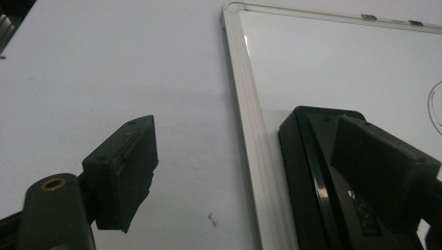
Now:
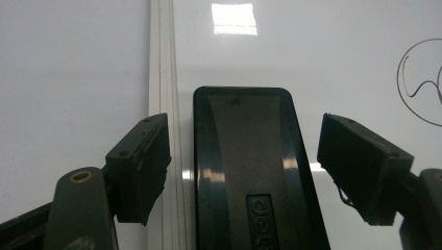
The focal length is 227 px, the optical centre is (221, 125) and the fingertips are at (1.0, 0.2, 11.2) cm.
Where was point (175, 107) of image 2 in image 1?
[260, 121]
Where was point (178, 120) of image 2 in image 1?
[265, 131]
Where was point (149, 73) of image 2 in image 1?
[236, 92]
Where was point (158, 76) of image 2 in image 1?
[244, 95]
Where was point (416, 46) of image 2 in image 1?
[440, 83]
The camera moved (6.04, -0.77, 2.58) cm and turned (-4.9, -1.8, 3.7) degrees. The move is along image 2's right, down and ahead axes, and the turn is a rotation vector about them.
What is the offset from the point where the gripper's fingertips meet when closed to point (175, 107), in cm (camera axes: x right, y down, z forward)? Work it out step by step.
Same point in image 1: (260, 121)
Lens distortion: small
Corrected for the turn = (260, 121) rotated by (4.9, 1.8, -3.7) degrees = (267, 99)
Shift in x = 267 - 175 = 92 px
Pixels from centre = 267 - 221 = 46 px
Depth = (focal length * move right - pixels from centre * move ahead) / shift = (227 * 6.04 - 46 * 2.58) / 92 = (1371.08 - 118.68) / 92 = 1252.4 / 92 = 13.6 cm
Right of the camera = (x - centre x) * depth / focal length = (175 - 221) * 13.6 / 227 = -2.8 cm
Down from the camera = (y - centre y) * depth / focal length = (107 - 125) * 13.6 / 227 = -1.1 cm
From the fingertips = (right, down, depth) - fingertips = (-2.8, -1.1, 13.6) - (1.0, 0.2, 11.2) = (-3.8, -1.3, 2.4) cm
Between the fingers? no
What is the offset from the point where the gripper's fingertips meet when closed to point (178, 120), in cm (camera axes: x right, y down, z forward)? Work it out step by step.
Same point in image 1: (265, 131)
Lens distortion: small
Corrected for the turn = (265, 131) rotated by (4.9, 1.8, -3.7) degrees = (272, 108)
Shift in x = 272 - 178 = 94 px
Pixels from centre = 272 - 221 = 51 px
Depth = (focal length * move right - pixels from centre * move ahead) / shift = (227 * 6.04 - 51 * 2.58) / 94 = (1371.08 - 131.58) / 94 = 1239.5 / 94 = 13.2 cm
Right of the camera = (x - centre x) * depth / focal length = (178 - 221) * 13.2 / 227 = -2.5 cm
Down from the camera = (y - centre y) * depth / focal length = (120 - 125) * 13.2 / 227 = -0.3 cm
From the fingertips = (right, down, depth) - fingertips = (-2.5, -0.3, 13.2) - (1.0, 0.2, 11.2) = (-3.5, -0.5, 2.0) cm
Between the fingers? no
